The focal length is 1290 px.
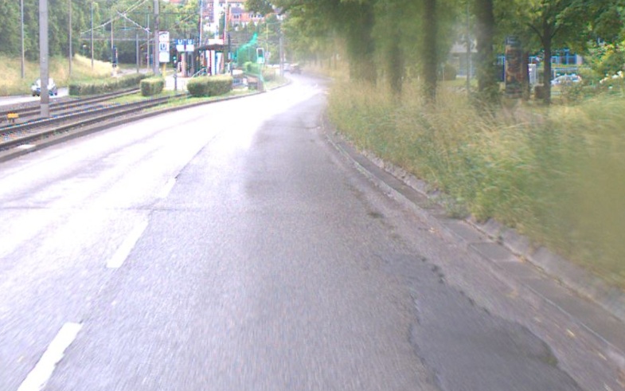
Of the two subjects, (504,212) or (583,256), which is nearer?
(583,256)

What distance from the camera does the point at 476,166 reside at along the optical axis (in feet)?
46.6

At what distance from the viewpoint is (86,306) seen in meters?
8.79

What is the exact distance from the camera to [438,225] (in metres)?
14.0

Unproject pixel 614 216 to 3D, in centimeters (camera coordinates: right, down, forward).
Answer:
(223, 14, 959)

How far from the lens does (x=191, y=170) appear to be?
2220 cm

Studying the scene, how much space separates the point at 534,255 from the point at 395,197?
687cm

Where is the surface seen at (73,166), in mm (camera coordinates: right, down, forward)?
(-4253, -497, 22816)

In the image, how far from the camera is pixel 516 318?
884 cm

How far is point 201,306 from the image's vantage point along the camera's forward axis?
888 cm

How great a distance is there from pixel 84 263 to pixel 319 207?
5.49 m

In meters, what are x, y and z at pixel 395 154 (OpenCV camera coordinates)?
(1.35, -0.65, 21.01)

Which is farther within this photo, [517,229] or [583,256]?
[517,229]

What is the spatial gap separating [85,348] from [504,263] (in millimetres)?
4439

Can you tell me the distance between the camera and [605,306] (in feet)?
28.4

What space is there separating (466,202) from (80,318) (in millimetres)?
6776

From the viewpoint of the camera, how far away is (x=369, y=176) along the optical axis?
21.7 meters

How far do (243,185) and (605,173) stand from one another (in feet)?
28.5

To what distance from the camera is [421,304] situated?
30.6 ft

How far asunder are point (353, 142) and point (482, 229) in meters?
15.9
